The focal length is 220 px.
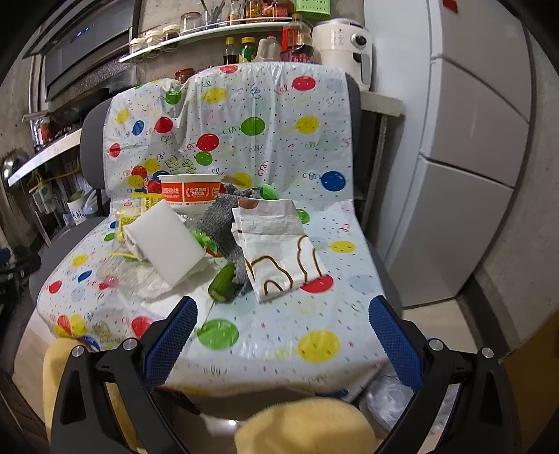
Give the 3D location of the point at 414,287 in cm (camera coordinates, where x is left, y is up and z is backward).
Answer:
(-50.0, -18.3, -68.2)

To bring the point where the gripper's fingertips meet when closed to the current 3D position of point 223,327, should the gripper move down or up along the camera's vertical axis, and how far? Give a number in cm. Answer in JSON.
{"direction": "down", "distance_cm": 7.5}

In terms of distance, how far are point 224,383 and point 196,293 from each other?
0.132m

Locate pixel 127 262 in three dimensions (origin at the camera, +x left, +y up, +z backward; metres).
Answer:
(0.276, -0.043, -0.312)

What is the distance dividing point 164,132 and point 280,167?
280 millimetres

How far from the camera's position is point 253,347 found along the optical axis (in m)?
0.229

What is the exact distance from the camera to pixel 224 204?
0.991 feet

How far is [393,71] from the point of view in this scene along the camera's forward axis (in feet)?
1.477

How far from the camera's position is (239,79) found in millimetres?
379

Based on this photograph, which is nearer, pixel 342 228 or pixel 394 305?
pixel 394 305

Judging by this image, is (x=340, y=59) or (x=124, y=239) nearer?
(x=124, y=239)

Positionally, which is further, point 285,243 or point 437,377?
point 285,243

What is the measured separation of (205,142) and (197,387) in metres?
0.464

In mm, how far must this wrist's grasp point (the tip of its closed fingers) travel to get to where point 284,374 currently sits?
148

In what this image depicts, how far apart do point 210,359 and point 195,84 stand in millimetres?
529

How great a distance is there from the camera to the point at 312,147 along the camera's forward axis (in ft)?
1.421

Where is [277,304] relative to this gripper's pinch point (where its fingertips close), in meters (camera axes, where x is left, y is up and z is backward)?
(0.006, -0.052, -0.149)

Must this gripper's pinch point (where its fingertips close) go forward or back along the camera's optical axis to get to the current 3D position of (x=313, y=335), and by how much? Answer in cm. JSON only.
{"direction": "forward", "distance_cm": 11.1}

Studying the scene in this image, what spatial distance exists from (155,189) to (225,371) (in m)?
0.452

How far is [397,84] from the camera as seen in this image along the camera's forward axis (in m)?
0.457

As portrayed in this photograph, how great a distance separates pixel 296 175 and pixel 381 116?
31.2 cm

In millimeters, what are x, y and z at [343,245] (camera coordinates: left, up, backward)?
(-112, -13, -378)

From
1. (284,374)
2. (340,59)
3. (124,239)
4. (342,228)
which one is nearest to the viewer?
(284,374)

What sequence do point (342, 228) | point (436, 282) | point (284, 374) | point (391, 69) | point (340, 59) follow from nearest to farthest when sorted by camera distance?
point (284, 374) → point (342, 228) → point (391, 69) → point (340, 59) → point (436, 282)

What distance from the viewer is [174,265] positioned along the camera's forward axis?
10.39 inches

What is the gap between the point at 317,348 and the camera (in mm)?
228

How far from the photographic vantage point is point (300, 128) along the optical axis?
0.418 meters
